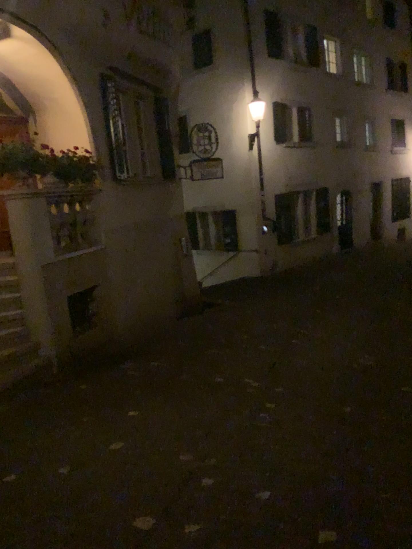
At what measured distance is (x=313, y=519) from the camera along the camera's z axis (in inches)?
102

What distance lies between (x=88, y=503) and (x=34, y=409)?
179 centimetres

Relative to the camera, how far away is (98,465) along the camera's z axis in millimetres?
3340

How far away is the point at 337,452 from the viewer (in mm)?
3348

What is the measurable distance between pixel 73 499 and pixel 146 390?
2.03 m

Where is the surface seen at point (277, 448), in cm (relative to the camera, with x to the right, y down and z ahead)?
(55, 138, 348)

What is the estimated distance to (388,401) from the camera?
4.26m

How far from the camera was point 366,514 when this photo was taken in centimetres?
260

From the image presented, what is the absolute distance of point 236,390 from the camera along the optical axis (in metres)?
4.86

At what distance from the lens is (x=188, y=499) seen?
2.87 meters

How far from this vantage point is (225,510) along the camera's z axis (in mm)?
2729

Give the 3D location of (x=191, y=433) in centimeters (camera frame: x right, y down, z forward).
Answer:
(-12, 140, 386)

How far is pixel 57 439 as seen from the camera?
3.76 meters

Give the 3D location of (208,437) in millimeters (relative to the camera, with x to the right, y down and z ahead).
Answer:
(26, 1405, 3768)
